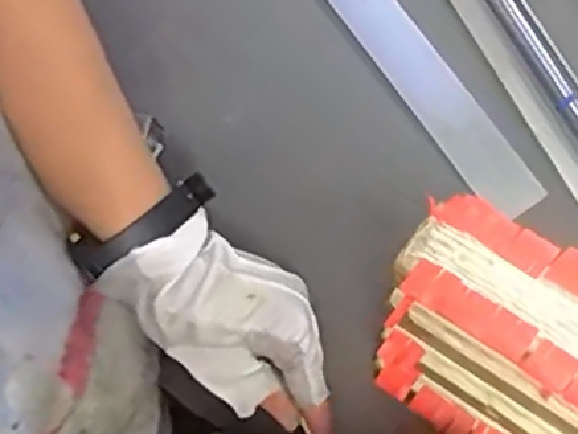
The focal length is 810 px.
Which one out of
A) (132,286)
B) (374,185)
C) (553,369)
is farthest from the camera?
(374,185)

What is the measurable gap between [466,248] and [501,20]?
0.700 feet

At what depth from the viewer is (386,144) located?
0.523 m

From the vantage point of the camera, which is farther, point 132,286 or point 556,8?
point 556,8

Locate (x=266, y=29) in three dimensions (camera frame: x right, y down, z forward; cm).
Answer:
(-1.3, -12.9, 56.9)

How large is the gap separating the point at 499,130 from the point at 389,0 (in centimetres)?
12.0

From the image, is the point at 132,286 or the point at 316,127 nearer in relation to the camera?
the point at 132,286

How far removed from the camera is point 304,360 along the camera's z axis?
0.418 metres

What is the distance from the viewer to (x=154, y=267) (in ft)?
1.318

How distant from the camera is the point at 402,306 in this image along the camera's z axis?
0.392 metres

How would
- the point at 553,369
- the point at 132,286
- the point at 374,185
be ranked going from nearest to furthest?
the point at 553,369
the point at 132,286
the point at 374,185

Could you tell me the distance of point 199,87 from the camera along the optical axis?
0.571 metres

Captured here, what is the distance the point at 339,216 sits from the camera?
52.1 cm

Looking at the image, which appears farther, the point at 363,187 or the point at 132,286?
the point at 363,187

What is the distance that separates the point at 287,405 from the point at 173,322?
8.2cm

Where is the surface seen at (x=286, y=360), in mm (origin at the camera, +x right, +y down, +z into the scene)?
(0, 74, 420)

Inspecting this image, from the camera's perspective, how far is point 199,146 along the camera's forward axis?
556 mm

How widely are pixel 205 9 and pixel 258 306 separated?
10.20 inches

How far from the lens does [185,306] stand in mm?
411

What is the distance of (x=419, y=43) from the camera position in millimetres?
531

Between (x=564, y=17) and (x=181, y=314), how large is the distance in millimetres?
336

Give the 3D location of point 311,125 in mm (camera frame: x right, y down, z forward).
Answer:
(17, -61, 544)

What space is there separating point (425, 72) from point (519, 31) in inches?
2.59
